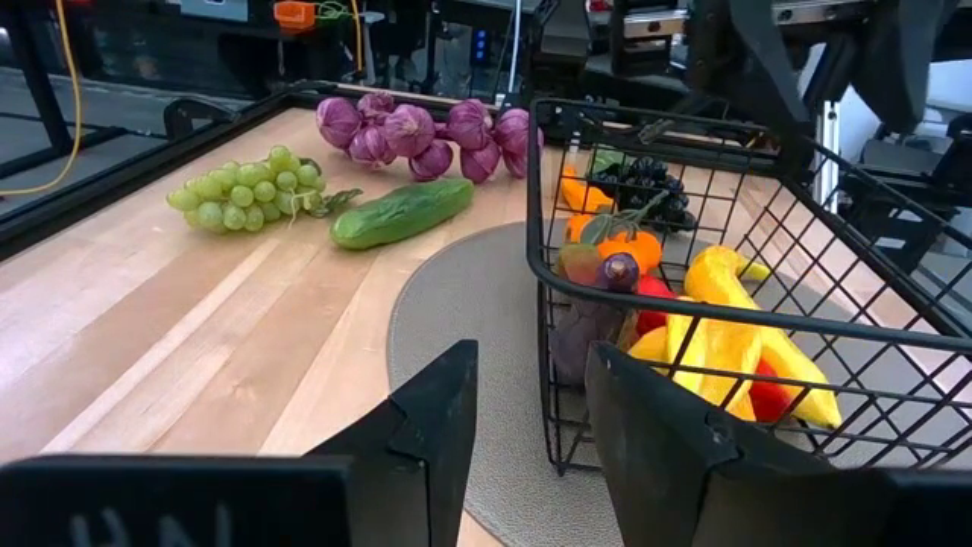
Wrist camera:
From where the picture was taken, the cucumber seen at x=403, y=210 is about 428 millimetres away.
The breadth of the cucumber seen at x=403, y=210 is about 41 millimetres.
